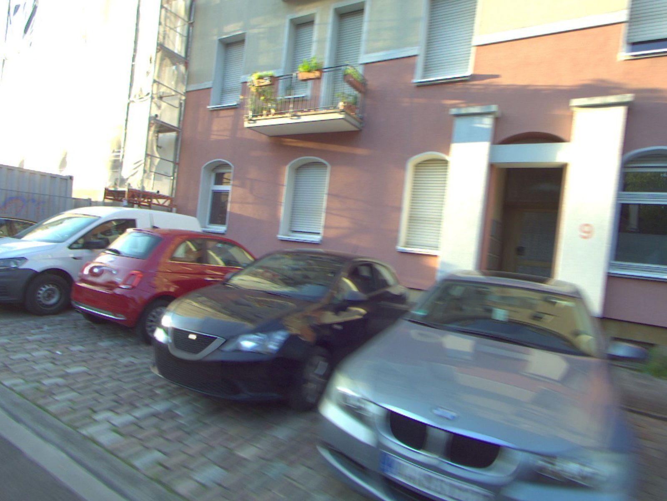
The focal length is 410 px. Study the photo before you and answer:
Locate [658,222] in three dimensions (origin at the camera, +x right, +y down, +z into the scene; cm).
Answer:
(861, -72, 1102)

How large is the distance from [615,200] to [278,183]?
7304 mm

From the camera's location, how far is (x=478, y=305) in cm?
444

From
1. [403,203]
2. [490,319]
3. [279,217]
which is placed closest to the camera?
[490,319]

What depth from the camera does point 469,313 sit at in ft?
14.6

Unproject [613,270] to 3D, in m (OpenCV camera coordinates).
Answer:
(4.82, 0.33, 7.13)

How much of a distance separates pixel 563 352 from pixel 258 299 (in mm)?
2565

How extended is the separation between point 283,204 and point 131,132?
5.17 metres

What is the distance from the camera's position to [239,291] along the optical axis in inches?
166

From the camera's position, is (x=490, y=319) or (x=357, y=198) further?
(x=357, y=198)

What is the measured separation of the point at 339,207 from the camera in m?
9.79

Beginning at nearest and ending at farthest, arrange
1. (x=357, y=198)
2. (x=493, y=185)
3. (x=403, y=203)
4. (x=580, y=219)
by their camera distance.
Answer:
(x=580, y=219), (x=493, y=185), (x=403, y=203), (x=357, y=198)

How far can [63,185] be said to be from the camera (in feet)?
36.6

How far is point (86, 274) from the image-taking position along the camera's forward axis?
18.4 ft

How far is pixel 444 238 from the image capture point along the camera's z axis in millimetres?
8204

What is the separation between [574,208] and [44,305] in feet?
28.5

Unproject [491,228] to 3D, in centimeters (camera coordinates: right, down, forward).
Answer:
(333, -45, 873)

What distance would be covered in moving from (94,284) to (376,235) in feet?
18.7

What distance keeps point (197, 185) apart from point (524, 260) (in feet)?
30.3

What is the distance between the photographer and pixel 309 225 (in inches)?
419

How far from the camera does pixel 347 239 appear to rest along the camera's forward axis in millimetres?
9664

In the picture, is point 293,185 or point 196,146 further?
point 196,146

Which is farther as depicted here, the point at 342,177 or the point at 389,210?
the point at 342,177
